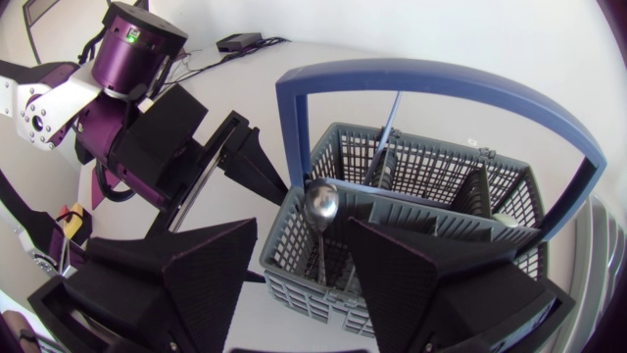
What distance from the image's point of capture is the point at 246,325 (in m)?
0.199

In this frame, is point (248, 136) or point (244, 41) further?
point (244, 41)

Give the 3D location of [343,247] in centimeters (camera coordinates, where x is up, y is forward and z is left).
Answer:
(-9.3, 23.8, -4.4)

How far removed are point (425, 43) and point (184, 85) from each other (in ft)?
2.761

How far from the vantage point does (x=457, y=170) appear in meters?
0.184

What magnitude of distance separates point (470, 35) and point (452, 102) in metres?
0.214

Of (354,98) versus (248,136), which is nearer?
(248,136)

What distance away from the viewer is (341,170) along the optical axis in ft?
0.787

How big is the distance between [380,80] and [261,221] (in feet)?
0.816

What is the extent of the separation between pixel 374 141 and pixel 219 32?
1.337m

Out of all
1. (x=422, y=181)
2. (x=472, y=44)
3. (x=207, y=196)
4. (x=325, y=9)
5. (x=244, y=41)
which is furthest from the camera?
(x=244, y=41)

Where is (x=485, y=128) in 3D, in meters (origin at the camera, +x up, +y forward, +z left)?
(0.072, 0.330, -0.358)

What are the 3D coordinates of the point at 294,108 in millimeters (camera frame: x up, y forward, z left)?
(34, 130, 6)

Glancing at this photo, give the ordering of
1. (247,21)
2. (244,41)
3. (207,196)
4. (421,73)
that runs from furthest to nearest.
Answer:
(247,21), (244,41), (207,196), (421,73)

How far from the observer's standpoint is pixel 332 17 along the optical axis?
0.627 metres

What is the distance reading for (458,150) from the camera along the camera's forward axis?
16.9cm

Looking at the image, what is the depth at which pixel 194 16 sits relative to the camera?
1171 millimetres

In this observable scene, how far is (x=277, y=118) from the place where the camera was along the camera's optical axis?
448mm

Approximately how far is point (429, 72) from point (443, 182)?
165 millimetres

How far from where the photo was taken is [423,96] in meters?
0.424

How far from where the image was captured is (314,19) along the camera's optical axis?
67.9cm

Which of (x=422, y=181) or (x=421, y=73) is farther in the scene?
(x=422, y=181)

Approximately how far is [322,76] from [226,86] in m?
0.601
